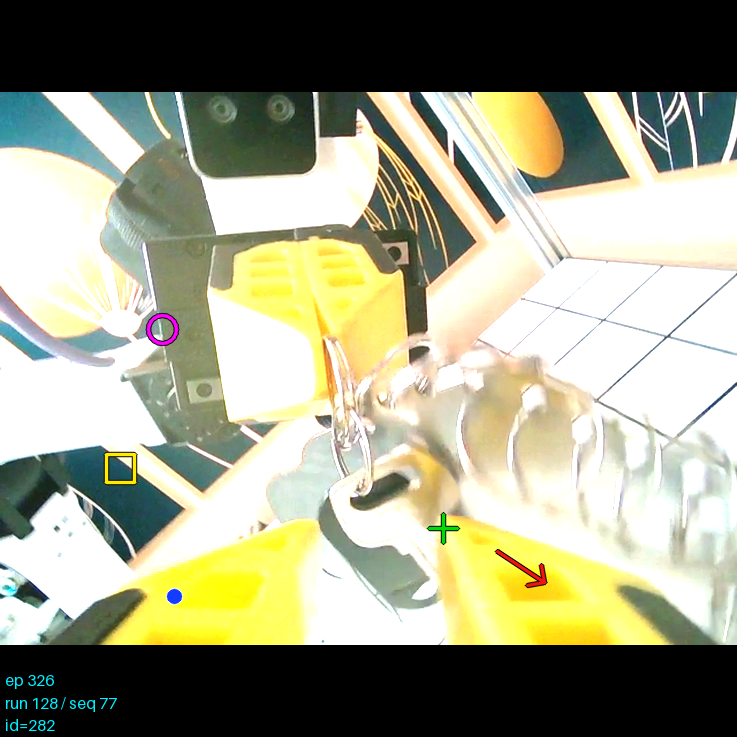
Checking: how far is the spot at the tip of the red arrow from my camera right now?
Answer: ~7.1 cm
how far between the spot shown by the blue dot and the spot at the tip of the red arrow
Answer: ~5.5 cm
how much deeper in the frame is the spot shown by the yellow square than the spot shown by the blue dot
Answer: ~71.0 cm
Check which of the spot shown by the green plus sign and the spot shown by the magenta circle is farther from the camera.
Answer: The spot shown by the magenta circle
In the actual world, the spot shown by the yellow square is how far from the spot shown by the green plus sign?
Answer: ~82.7 cm
